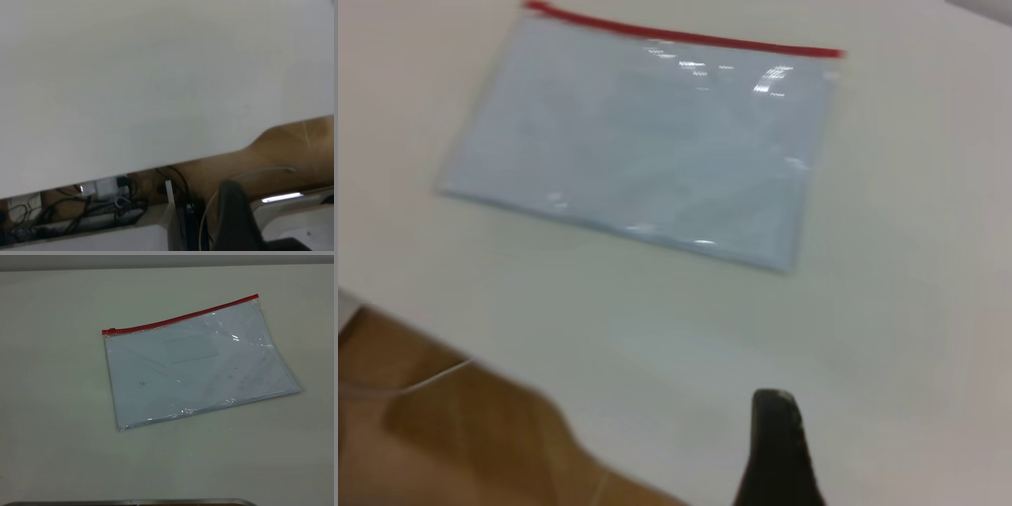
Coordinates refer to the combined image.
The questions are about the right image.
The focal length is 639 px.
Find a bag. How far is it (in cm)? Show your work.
Position in the image: (644, 148)
Edges: (485, 88), (811, 161)
Apparent size = sqrt((811 - 485)^2 + (161 - 88)^2) = 334 px
Actual size ≈ 31.4 cm
Distance from the camera = focal length * actual size / apparent size = 639 * 31.4 / 334 = 60.1 cm
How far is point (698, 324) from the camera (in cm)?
51.5
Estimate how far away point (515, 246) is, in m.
0.54
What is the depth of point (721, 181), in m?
0.57
